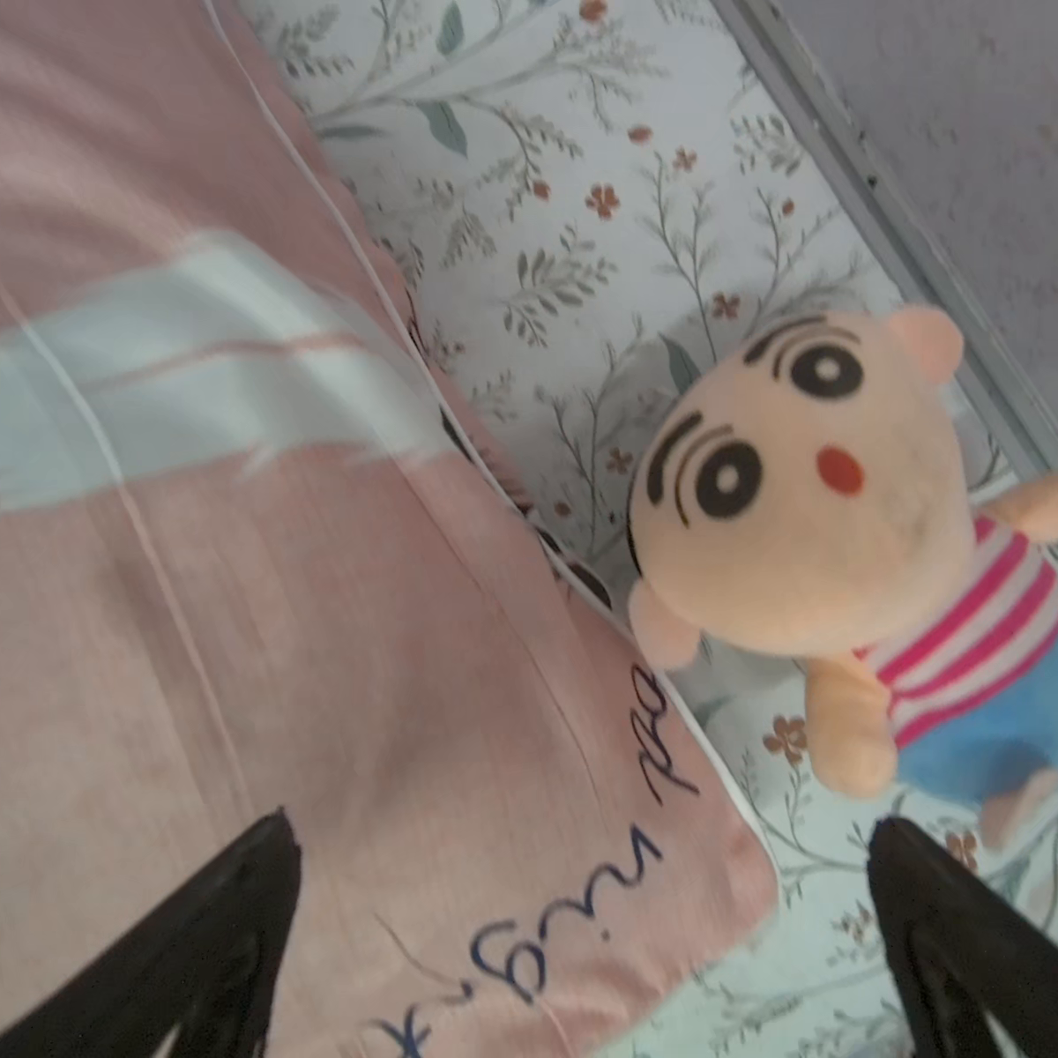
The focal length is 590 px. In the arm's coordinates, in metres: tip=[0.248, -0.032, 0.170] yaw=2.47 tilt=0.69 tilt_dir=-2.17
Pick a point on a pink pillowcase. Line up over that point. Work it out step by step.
Pink pillowcase: at (38, 321)
Spot straight below the gripper: (609, 739)
Offset right in the image ≈ -0.126 m
Offset up in the image ≈ 0.097 m
Image right, in the arm's axes = (cos(yaw), sin(yaw)) = (cos(2.47), sin(2.47)) = (-0.783, 0.622)
Image up, in the arm's axes = (-sin(yaw), cos(yaw)) = (-0.622, -0.783)
Move = offset right × image right + offset up × image up = -0.126 × (-0.783, 0.622) + 0.097 × (-0.622, -0.783) = (0.038, -0.154) m
Target = tip + move = (0.248, -0.032) + (0.038, -0.154) = (0.286, -0.186) m
Length of the move = √(0.038² + (-0.154)²) = 0.159 m
Lined up already (within 0.02 m)? 0.159 ≥ 0.02, so no
